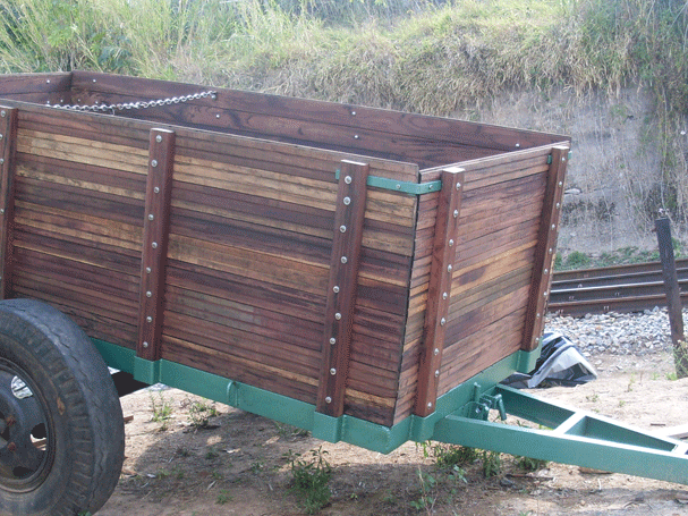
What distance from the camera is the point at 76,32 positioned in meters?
13.0

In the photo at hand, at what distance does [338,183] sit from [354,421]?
959 millimetres

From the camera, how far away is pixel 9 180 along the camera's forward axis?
411cm

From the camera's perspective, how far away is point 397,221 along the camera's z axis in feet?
10.3

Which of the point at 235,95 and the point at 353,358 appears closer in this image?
the point at 353,358

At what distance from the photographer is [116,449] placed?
375 cm

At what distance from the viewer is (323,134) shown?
5308mm

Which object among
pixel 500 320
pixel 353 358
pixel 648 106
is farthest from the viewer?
pixel 648 106

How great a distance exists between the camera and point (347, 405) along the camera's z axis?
11.0 ft

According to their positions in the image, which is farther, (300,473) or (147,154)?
(300,473)

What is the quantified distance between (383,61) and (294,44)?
163 centimetres

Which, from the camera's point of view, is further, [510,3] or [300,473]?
[510,3]

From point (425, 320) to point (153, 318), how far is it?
4.23ft

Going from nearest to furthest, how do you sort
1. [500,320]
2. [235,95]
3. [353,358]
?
[353,358]
[500,320]
[235,95]

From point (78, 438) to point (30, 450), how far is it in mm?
387

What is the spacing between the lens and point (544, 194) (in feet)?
13.4

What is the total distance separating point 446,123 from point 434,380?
1.83 meters

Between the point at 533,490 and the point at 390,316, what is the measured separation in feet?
5.43

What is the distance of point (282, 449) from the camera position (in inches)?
203

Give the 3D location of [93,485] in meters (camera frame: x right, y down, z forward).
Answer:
(-1.13, 1.03, 3.67)

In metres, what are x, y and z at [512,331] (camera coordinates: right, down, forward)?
(0.84, 0.37, 4.16)

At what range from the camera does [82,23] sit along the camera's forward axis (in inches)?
522

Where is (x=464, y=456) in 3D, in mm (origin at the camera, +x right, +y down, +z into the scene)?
(673, 1113, 4629)
